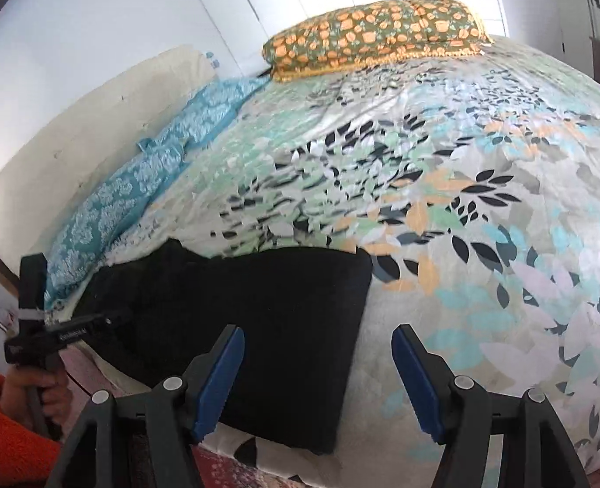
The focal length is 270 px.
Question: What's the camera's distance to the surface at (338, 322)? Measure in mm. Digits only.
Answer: 231

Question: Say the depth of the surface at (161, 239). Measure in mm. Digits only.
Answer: 565

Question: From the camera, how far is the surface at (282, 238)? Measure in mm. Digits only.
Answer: 367

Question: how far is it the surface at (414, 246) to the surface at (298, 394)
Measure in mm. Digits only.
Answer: 183

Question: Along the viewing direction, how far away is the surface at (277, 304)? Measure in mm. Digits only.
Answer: 271

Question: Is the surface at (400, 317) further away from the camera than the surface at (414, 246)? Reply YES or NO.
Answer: NO.

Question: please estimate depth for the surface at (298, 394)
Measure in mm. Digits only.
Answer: 197

